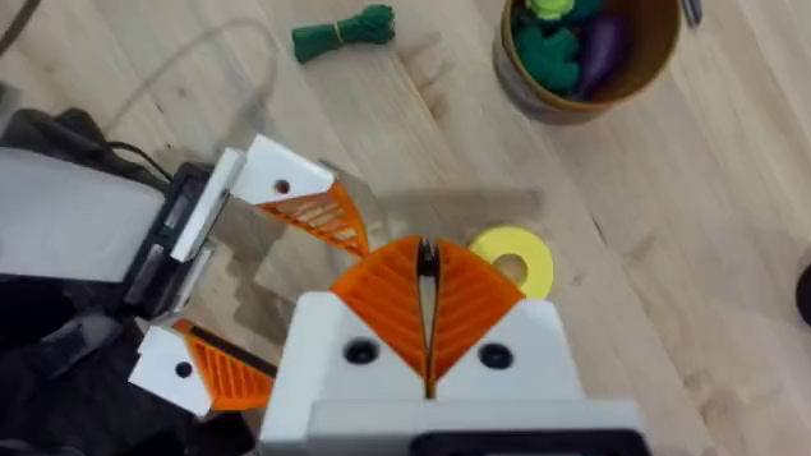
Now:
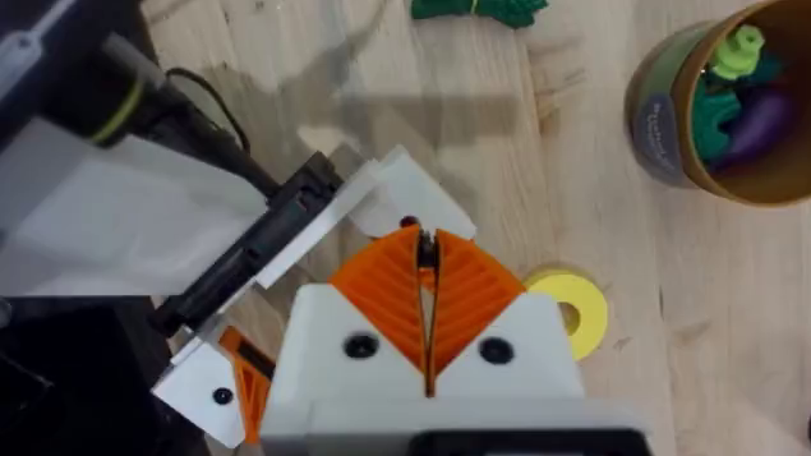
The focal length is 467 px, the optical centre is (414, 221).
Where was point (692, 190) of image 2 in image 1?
[585, 123]
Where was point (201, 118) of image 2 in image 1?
[115, 158]
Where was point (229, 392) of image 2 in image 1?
[188, 365]
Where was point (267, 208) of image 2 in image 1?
[164, 200]
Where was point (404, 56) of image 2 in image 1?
[303, 94]
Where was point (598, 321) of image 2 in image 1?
[545, 265]
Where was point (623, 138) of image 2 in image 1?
[506, 100]
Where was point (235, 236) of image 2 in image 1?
[146, 227]
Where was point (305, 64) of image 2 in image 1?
[228, 124]
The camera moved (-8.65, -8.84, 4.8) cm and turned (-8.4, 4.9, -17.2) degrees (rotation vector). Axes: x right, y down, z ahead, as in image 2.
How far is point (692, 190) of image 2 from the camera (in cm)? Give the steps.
In image 1: (585, 123)
Lens distortion: small
Without the rotation = (585, 123) rotated by (8.4, -4.9, 17.2) degrees = (578, 104)
Disparity in x = 578 − 692 = -114 px
Pixels from centre = 578 − 414 = 164 px
Depth = (focal length × move right − pixels from centre × move ahead) ÷ disparity = (467 × (-8.65) − 164 × 4.8) ÷ (-114) = (-4039.55 − 787.2) ÷ (-114) = -4826.75 ÷ (-114) = 42.3 cm
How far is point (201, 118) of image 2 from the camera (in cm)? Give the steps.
In image 1: (115, 158)
Lens distortion: small
Without the rotation = (115, 158) rotated by (8.4, -4.9, 17.2) degrees = (87, -22)
Disparity in y = -22 − 118 = -140 px
Pixels from centre = -22 − 221 = -243 px
Depth = (focal length × move down − pixels from centre × move ahead) ÷ disparity = (467 × (-8.84) − (-243) × 4.8) ÷ (-140) = (-4128.28 − (-1166.4)) ÷ (-140) = -2961.88 ÷ (-140) = 21.2 cm
